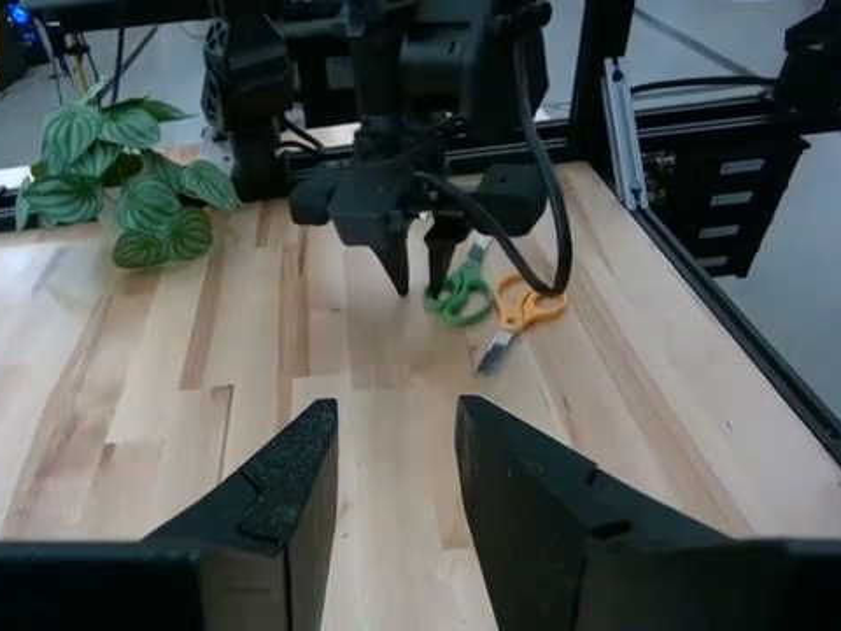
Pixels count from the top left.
- left or right from the jaws to the orange scissors seen at (x=533, y=309): right
- the green scissors seen at (x=466, y=283) horizontal side vs hand: right
- camera depth of the orange scissors seen at (x=533, y=309): 440 mm
- gripper approach distance the green scissors seen at (x=466, y=283): 356 mm
